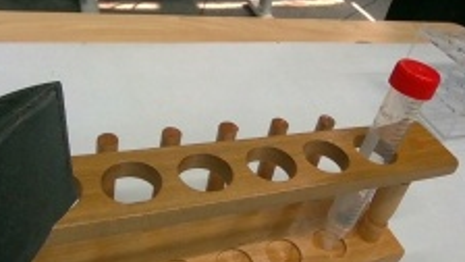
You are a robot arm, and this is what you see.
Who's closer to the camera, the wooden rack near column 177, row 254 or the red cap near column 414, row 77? red cap
